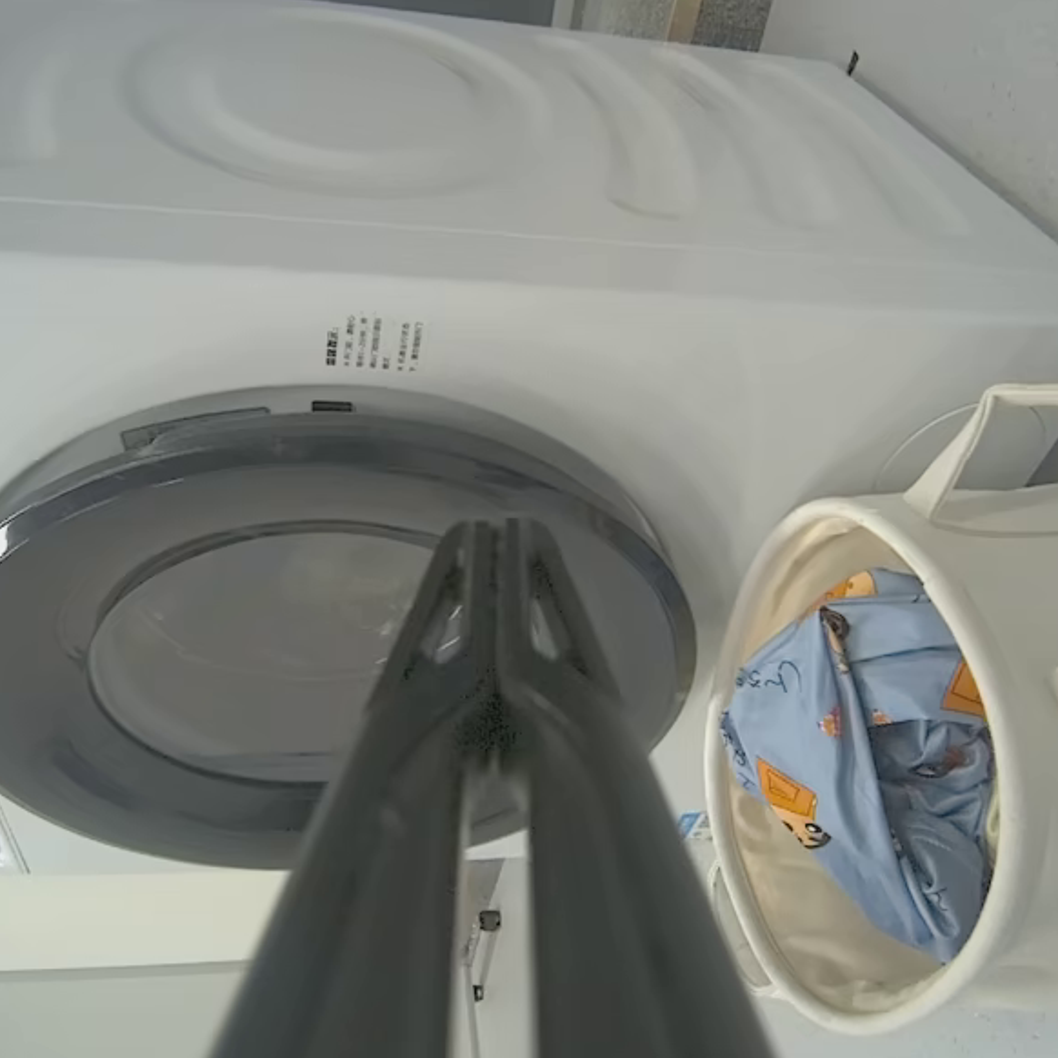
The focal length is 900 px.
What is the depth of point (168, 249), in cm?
41.1
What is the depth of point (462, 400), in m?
0.47
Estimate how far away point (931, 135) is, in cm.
72.4
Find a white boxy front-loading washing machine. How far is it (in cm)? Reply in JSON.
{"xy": [95, 295], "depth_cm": 40.9}
